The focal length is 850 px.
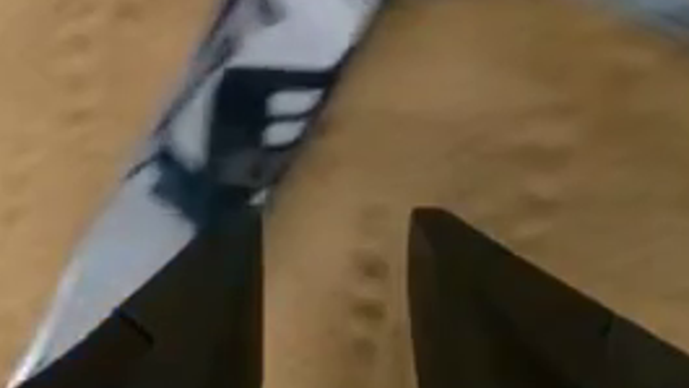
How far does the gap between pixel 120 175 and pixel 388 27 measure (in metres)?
0.046

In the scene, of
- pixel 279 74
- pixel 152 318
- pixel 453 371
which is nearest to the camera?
pixel 152 318

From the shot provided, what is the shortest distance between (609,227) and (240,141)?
1.92 inches

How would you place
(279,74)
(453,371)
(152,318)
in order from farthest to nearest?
(279,74) → (453,371) → (152,318)

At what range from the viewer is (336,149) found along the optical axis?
0.115m

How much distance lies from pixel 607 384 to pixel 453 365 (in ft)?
0.091

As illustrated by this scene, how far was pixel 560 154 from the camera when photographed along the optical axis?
0.107 meters

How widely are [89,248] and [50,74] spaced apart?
0.090 ft

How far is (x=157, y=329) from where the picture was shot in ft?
0.227

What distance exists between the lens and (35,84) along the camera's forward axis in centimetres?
12.7

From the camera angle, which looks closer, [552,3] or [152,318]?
[152,318]

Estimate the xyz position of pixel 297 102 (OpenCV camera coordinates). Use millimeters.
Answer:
(-7, -13, 114)

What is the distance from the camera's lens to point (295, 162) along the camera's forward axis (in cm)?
11.7

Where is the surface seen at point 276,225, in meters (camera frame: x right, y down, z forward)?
(-0.010, 0.004, 0.119)

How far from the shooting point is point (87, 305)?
128 millimetres

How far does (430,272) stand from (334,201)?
2.4cm

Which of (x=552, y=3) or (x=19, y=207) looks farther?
(x=19, y=207)

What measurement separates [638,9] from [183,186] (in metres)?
0.064

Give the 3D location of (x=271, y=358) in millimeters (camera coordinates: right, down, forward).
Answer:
(-11, 23, 122)

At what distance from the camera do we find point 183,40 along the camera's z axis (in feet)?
0.388

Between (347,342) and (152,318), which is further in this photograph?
(347,342)

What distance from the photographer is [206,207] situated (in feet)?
0.390

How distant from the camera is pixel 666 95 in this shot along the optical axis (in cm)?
10.3
